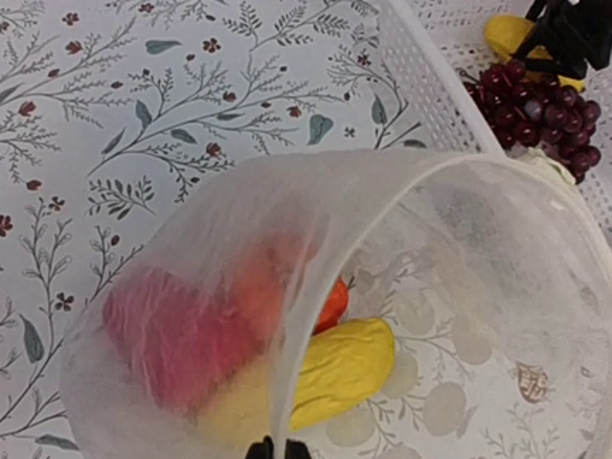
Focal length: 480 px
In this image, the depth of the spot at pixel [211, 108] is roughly thirty-eight centimetres.
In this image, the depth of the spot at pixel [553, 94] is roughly thirty-eight centimetres.
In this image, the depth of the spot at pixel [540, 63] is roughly thirty-nine centimetres.
